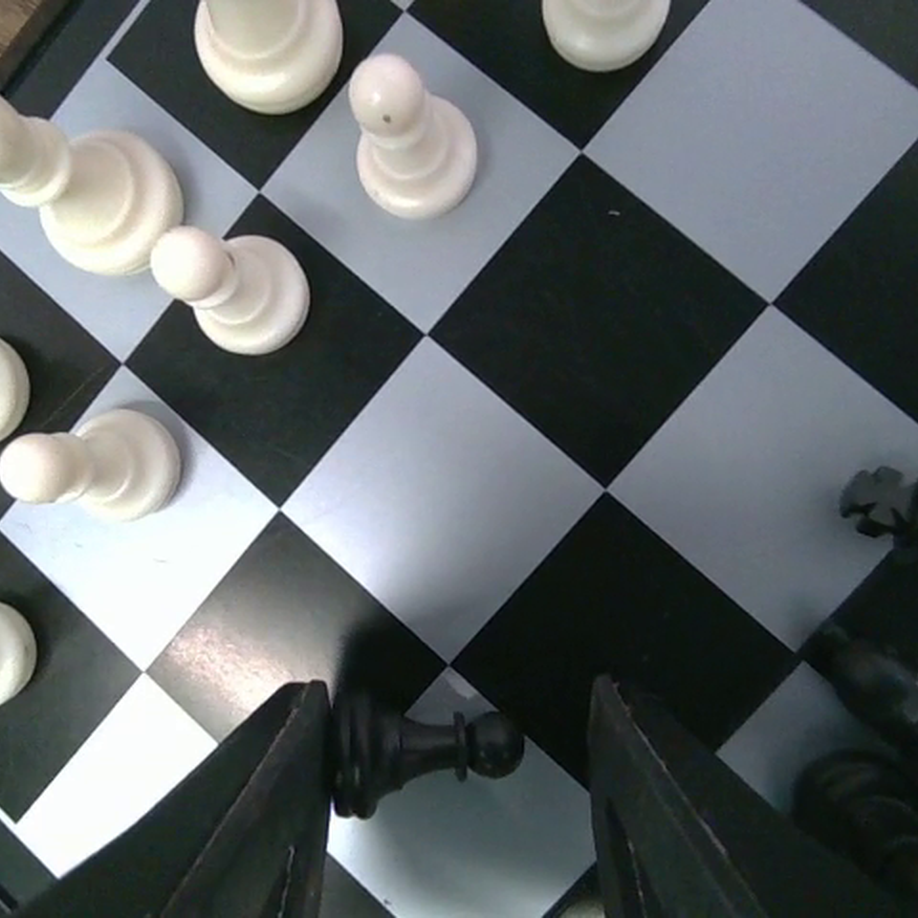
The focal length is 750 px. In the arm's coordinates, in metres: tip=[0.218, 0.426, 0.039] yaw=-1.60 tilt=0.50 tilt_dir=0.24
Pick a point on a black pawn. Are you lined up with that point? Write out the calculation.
Black pawn: at (385, 750)
Going straight down, the gripper lands at: (461, 725)
Offset right in the picture ≈ -0.009 m
Offset up in the picture ≈ -0.001 m
Picture right, in the arm's axes = (cos(yaw), sin(yaw)) = (cos(-1.60), sin(-1.60)) = (-0.029, -1.000)
Picture up, in the arm's axes = (-sin(yaw), cos(yaw)) = (1.000, -0.029)
Move = offset right × picture right + offset up × picture up = -0.009 × (-0.029, -1.000) + (-0.001) × (1.000, -0.029) = (-0.001, 0.009) m
New position = tip + move = (0.218, 0.426) + (-0.001, 0.009) = (0.217, 0.435) m
Length of the move = √((-0.001)² + 0.009²) = 0.009 m
Lined up (within 0.02 m)? 0.009 < 0.02, so yes
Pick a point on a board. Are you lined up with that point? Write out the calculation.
Board: at (559, 431)
Going straight down, the gripper lands at: (461, 725)
Offset right in the picture ≈ 0.012 m
Offset up in the picture ≈ 0.038 m
Picture right, in the arm's axes = (cos(yaw), sin(yaw)) = (cos(-1.60), sin(-1.60)) = (-0.029, -1.000)
Picture up, in the arm's axes = (-sin(yaw), cos(yaw)) = (1.000, -0.029)
Move = offset right × picture right + offset up × picture up = 0.012 × (-0.029, -1.000) + 0.038 × (1.000, -0.029) = (0.038, -0.013) m
New position = tip + move = (0.218, 0.426) + (0.038, -0.013) = (0.256, 0.413) m
Length of the move = √(0.038² + (-0.013)²) = 0.040 m
Lined up (within 0.02 m)? 0.040 ≥ 0.02, so no
